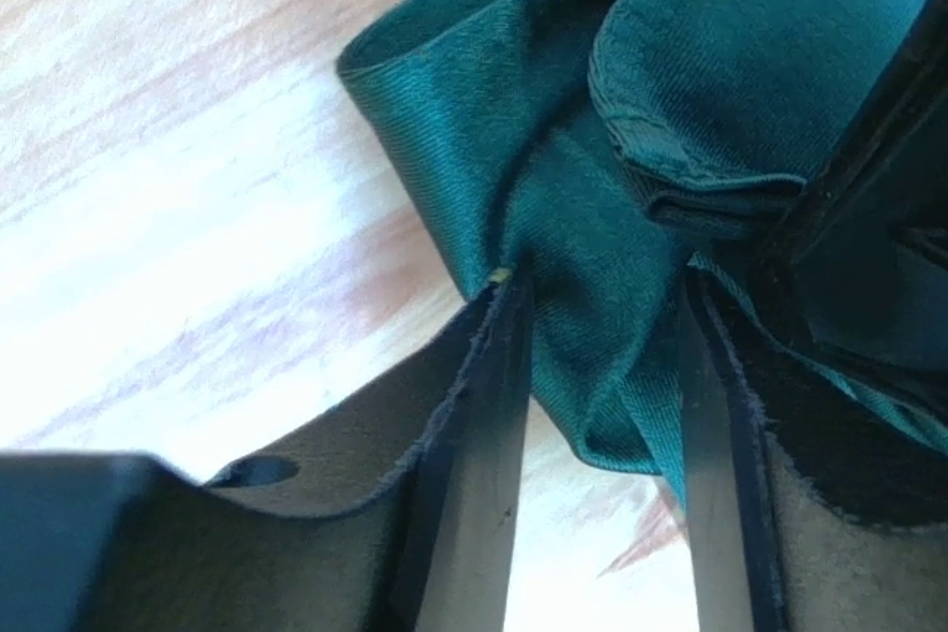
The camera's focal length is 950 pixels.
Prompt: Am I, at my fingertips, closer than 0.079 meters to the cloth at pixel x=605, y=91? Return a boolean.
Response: true

